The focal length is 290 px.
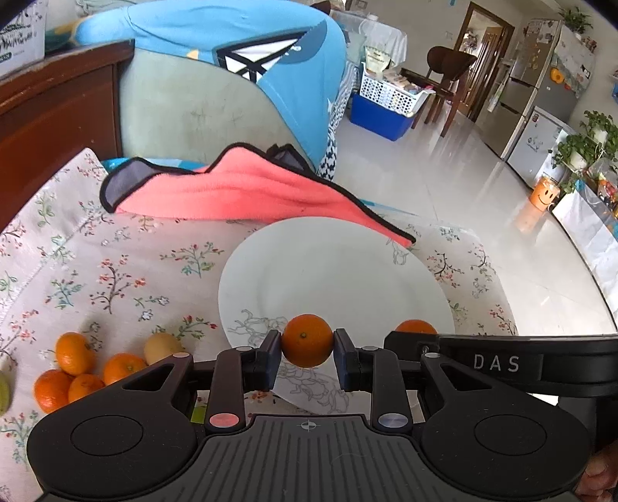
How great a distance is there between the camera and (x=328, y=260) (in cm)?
27.3

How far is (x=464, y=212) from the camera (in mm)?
1220

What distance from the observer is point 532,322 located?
34.05 inches

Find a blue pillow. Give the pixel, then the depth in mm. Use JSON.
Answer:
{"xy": [270, 62], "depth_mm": 273}

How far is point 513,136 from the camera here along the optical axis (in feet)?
6.912

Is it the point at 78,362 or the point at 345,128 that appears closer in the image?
the point at 78,362

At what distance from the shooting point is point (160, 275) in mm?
222

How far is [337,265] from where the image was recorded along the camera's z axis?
0.271 metres

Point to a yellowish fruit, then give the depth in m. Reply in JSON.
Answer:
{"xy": [162, 346], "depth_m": 0.160}

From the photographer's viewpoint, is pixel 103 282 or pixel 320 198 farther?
pixel 320 198

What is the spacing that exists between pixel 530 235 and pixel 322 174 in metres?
1.570

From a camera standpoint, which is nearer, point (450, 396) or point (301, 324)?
point (450, 396)

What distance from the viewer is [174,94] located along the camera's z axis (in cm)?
30.6

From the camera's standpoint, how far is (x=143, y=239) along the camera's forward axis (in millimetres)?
245

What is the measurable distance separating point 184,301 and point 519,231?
1.737 metres

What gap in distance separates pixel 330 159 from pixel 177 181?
0.920 feet

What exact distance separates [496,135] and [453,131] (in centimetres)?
57.5

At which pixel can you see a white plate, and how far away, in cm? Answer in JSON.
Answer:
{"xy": [332, 267], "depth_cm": 27.0}

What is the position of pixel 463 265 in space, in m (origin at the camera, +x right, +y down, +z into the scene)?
(0.196, -0.002, 0.333)

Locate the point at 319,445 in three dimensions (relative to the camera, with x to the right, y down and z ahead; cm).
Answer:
(0.2, 3.8, 5.3)
